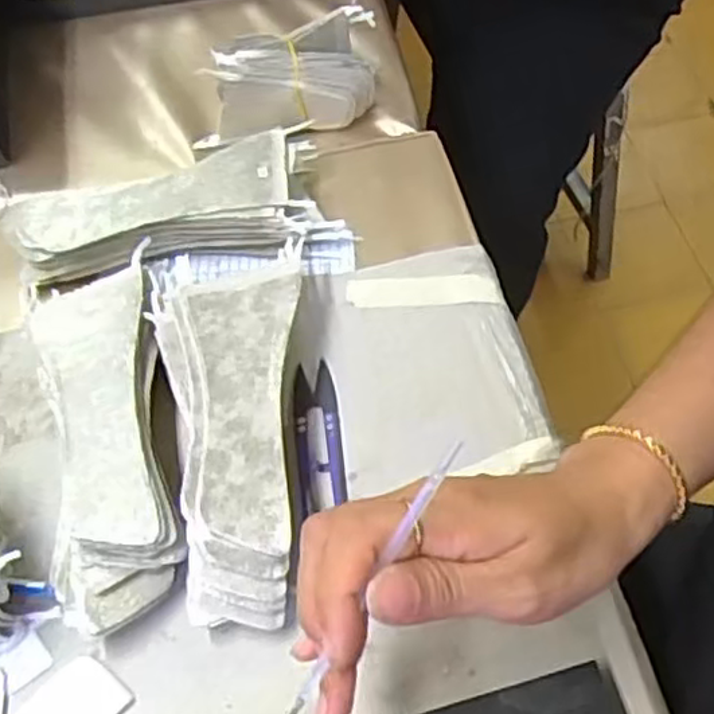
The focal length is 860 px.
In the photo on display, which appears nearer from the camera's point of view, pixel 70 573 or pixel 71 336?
pixel 70 573

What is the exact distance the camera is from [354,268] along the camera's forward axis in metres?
0.501

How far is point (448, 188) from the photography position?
533 mm

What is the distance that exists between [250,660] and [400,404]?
143mm

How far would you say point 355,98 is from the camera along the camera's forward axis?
1.847ft

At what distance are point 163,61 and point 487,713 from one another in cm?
48.8

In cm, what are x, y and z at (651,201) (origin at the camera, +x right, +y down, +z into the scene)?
(51.6, -27.3, 147.2)

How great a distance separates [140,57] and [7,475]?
336 mm

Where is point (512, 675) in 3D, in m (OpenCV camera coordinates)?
(0.068, 0.137, 0.379)

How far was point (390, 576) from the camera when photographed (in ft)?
0.933

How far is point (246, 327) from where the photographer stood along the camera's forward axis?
0.437m

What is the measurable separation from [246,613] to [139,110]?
1.206 feet

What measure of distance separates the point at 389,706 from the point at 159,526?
0.408 feet

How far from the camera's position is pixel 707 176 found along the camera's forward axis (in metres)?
1.476

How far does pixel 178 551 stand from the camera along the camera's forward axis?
39.0 cm

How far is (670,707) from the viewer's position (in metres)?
0.390

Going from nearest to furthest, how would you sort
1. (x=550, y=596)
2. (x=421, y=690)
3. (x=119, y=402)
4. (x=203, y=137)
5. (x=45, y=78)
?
(x=550, y=596)
(x=421, y=690)
(x=119, y=402)
(x=203, y=137)
(x=45, y=78)

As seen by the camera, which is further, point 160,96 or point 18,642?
point 160,96

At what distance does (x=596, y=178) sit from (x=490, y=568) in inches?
40.19

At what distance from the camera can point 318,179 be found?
541 millimetres

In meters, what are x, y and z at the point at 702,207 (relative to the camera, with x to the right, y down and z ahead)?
(0.605, -0.261, 1.466)

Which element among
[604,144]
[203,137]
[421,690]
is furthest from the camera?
[604,144]

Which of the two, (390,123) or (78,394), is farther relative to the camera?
(390,123)
